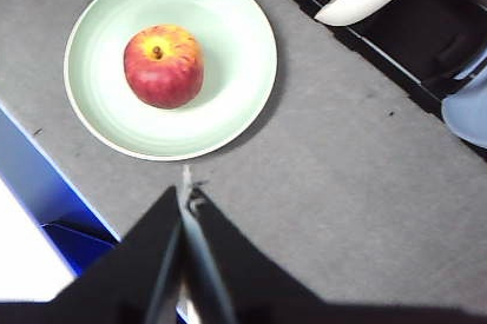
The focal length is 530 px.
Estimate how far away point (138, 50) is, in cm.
45.8
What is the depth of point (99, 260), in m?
0.091
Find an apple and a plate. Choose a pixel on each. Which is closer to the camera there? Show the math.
Apple: pixel (163, 65), depth ≈ 44.8 cm
Plate: pixel (236, 68), depth ≈ 50.9 cm
Compare the depths: 44.8 < 50.9
Answer: apple
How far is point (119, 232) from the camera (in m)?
0.465
